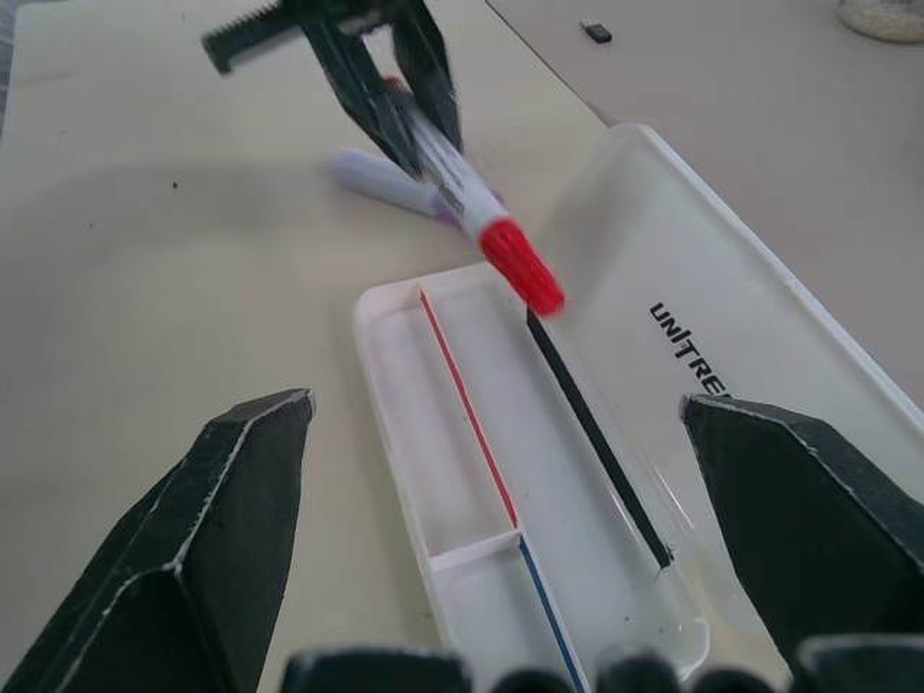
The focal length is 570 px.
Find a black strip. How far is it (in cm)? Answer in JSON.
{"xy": [661, 555], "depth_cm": 21.2}
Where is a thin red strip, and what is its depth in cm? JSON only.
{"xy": [425, 302], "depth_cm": 28.6}
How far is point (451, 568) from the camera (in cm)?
21.0
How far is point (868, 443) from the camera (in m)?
0.167
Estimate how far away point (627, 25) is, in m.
0.499
